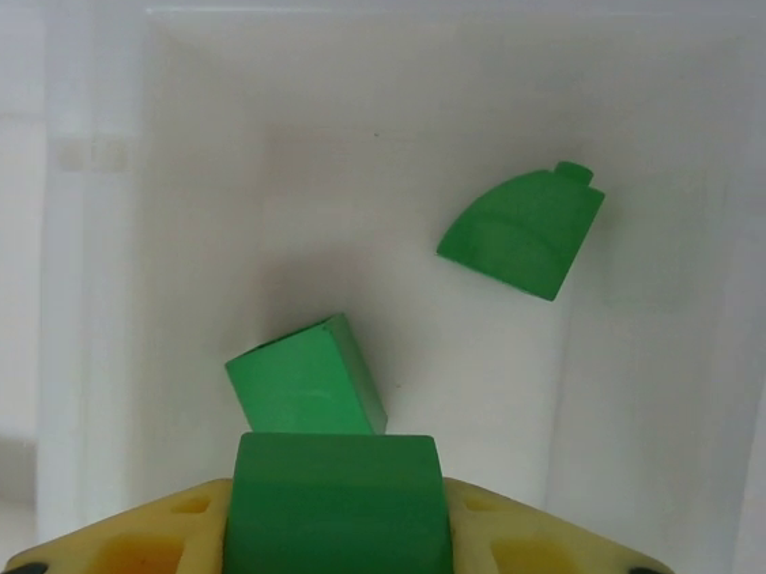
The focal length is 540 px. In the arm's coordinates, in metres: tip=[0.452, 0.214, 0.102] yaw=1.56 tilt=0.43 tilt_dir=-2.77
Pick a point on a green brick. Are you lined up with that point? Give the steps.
Green brick: pixel (334, 535)
Going straight down, the gripper lands at: (335, 508)
Offset right in the image ≈ 0.003 m
Offset up in the image ≈ 0.005 m, ignoring height (the point only appears below the landing spot because of the viewpoint)
Image right, in the arm's axes = (cos(yaw), sin(yaw)) = (cos(1.56), sin(1.56)) = (0.011, 1.000)
Image up, in the arm's axes = (-sin(yaw), cos(yaw)) = (-1.000, 0.011)
Move = offset right × image right + offset up × image up = 0.003 × (0.011, 1.000) + 0.005 × (-1.000, 0.011) = (-0.005, 0.003) m
Target = tip + move = (0.452, 0.214) + (-0.005, 0.003) = (0.447, 0.217) m
Length of the move = √((-0.005)² + 0.003²) = 0.006 m
Lined up (within 0.02 m)? 0.006 < 0.02, so yes
